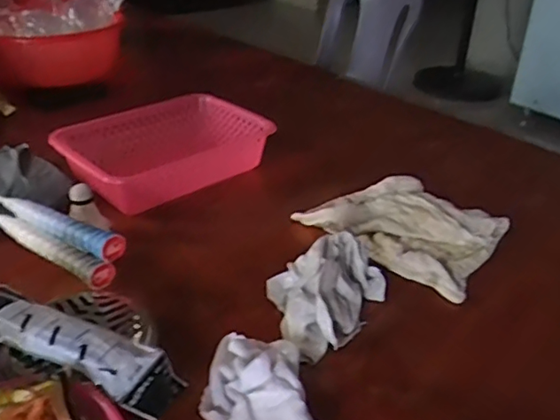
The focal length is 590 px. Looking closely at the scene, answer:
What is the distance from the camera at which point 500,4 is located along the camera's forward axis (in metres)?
2.28

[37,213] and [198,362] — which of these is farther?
[37,213]

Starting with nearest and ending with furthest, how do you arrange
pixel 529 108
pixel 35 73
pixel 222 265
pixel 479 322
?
pixel 479 322, pixel 222 265, pixel 35 73, pixel 529 108

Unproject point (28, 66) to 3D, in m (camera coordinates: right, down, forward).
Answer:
(-0.504, -0.287, 1.175)

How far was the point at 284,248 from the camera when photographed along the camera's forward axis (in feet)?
2.51

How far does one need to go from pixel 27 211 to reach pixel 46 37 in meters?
0.61

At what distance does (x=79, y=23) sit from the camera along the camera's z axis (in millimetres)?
1214

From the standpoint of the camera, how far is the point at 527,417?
613 mm

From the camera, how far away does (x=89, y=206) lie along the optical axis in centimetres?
75.9

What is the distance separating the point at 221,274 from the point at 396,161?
47.9cm

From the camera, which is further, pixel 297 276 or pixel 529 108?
pixel 529 108

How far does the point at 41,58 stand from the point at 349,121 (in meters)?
0.64

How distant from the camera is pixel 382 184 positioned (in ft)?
2.88

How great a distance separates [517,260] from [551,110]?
57.64 inches

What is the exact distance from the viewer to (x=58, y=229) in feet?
2.17

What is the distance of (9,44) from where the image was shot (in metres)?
1.15

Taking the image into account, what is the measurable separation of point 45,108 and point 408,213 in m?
0.76

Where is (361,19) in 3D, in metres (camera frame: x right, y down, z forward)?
(0.254, -0.597, 1.832)

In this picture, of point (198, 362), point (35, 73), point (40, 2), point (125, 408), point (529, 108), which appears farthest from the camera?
point (529, 108)

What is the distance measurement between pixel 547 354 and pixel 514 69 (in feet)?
4.42

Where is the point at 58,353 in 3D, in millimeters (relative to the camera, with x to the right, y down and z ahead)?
(-200, 130, 531)

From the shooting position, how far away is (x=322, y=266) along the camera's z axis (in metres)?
0.63

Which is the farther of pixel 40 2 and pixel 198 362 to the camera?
pixel 40 2
